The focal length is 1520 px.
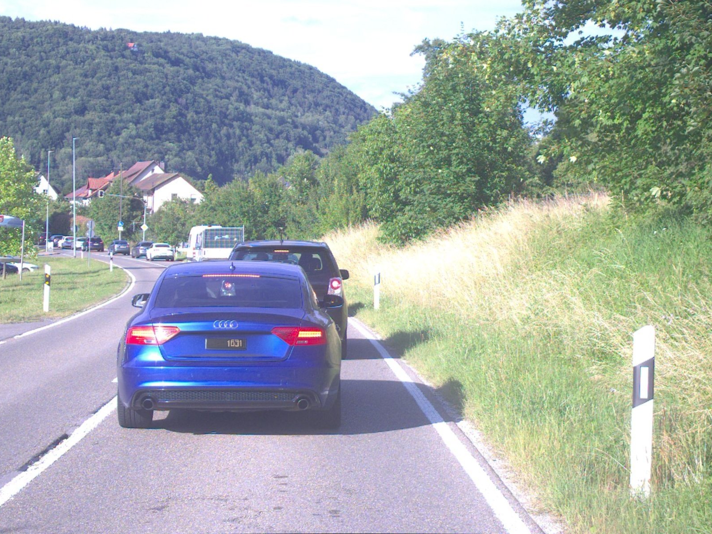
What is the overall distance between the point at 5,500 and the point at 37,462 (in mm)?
1654

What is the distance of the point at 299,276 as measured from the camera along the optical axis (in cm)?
1232

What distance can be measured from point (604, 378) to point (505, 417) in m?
2.54

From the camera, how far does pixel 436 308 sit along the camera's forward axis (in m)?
29.6

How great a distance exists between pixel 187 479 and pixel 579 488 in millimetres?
2636

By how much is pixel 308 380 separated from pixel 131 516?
314cm

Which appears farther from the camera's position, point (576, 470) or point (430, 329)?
point (430, 329)

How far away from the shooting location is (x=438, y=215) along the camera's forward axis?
55656 millimetres

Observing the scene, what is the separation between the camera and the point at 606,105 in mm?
27038

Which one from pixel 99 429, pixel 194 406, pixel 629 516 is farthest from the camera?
pixel 99 429

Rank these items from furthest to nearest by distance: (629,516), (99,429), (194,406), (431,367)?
1. (431,367)
2. (99,429)
3. (194,406)
4. (629,516)

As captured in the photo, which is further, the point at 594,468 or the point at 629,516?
the point at 594,468

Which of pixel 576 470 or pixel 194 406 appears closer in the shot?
pixel 576 470

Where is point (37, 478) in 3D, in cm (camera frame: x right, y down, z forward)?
(-207, 137, 993)

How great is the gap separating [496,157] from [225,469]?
152 feet

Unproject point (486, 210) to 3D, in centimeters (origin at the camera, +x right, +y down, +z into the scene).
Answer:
(483, -209, 5636)

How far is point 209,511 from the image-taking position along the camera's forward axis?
867 centimetres

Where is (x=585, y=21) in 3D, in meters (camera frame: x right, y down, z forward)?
(3.98, -4.22, 26.44)

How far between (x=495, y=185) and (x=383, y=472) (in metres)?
46.7

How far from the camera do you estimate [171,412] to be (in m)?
11.6

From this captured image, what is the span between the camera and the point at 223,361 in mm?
11534

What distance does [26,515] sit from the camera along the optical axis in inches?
336

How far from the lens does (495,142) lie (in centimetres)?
5602
